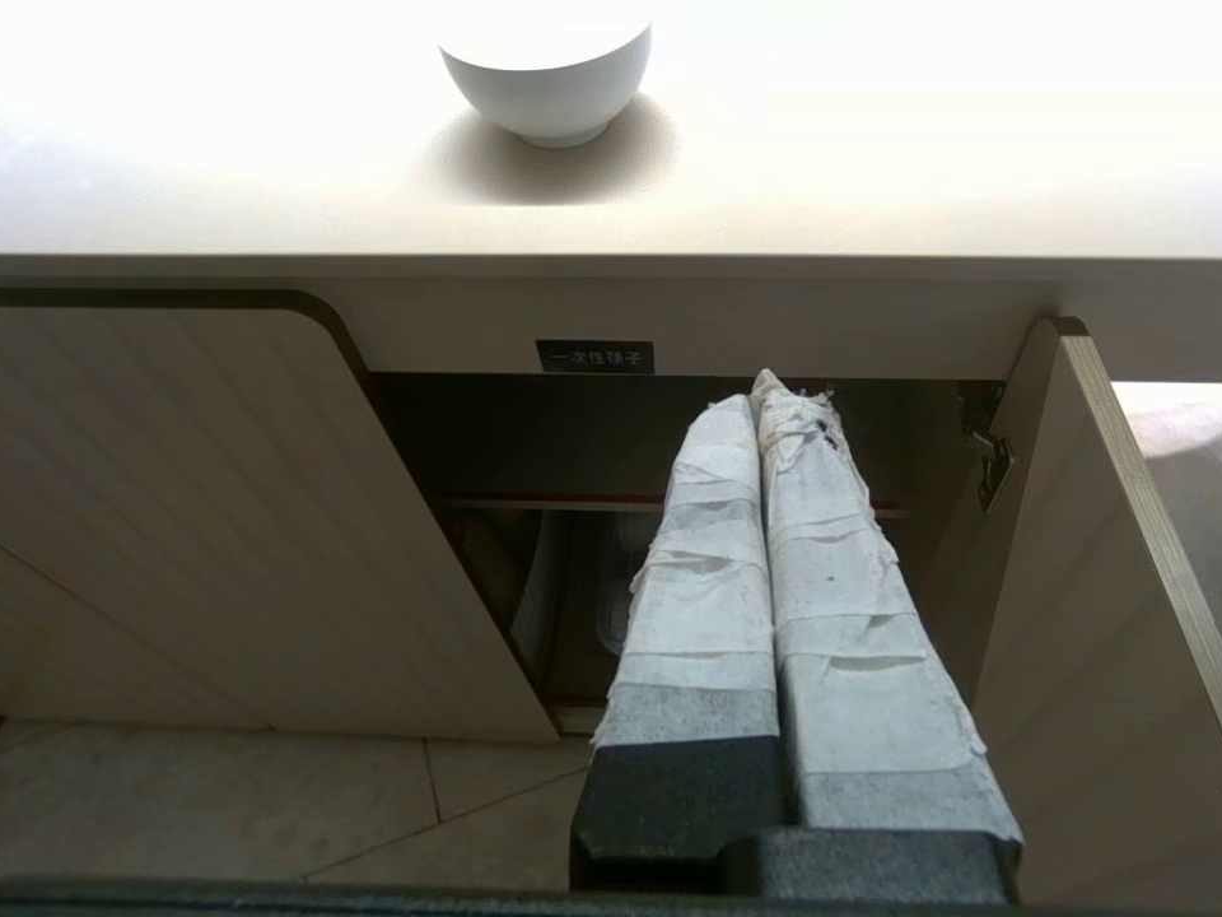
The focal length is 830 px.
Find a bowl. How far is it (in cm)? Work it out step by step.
Pixel: (569, 97)
Edges: (451, 73), (642, 73)
Apparent span = 642 - 451 = 191 px
Actual span ≈ 9.3 cm
Distance from the camera = focal length × actual span / apparent span = 830 × 9.3 / 191 = 40.4 cm
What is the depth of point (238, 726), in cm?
115.7
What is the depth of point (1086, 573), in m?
0.41
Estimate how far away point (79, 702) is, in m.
1.09
